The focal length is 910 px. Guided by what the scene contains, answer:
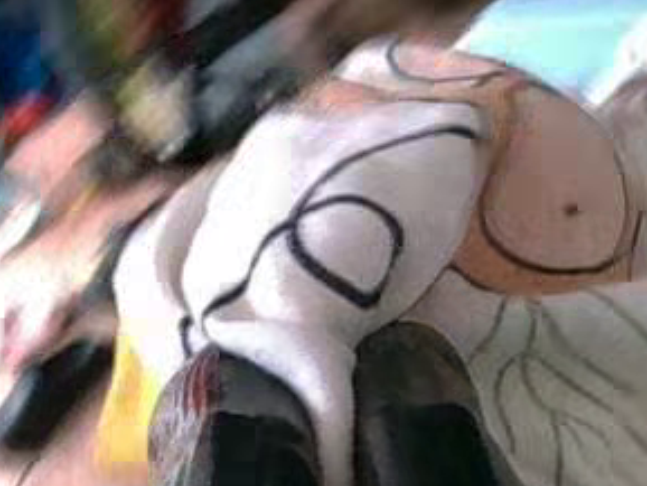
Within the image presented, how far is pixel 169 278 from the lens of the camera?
11.6cm

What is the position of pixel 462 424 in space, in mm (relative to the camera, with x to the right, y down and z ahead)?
(11, 14, 70)

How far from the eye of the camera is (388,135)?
4.11 inches

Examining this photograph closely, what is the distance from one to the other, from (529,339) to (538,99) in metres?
0.04

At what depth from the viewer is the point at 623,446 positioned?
0.10 m

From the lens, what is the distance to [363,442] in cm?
7.2

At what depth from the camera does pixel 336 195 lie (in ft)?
0.32

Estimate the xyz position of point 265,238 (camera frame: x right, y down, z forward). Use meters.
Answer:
(-0.006, 0.000, 0.096)

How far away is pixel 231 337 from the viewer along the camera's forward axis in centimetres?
8.4

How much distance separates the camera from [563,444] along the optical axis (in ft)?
0.33

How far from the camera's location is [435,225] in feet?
0.32

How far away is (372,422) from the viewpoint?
2.84 inches

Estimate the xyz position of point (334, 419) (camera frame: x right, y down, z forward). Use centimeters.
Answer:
(0.1, 1.5, 7.5)
